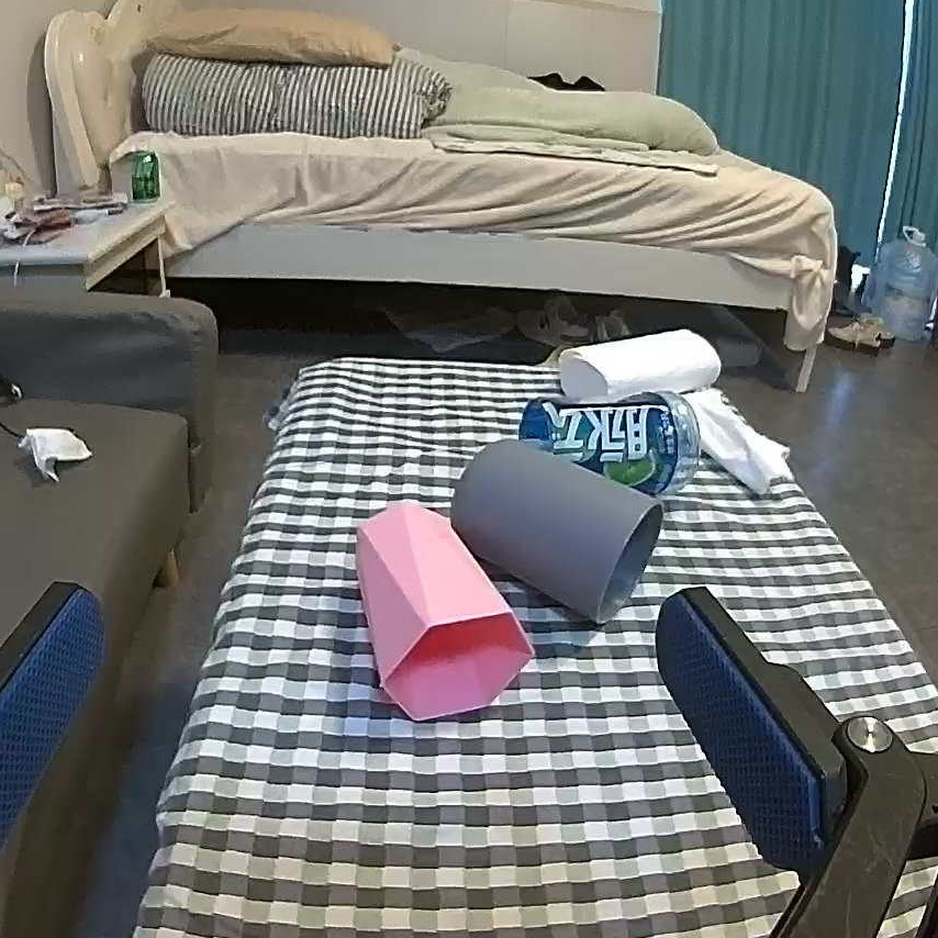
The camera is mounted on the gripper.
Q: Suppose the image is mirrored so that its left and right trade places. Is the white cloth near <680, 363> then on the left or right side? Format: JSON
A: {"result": "left"}
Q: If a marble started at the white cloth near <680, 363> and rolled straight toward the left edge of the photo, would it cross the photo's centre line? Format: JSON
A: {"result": "yes"}
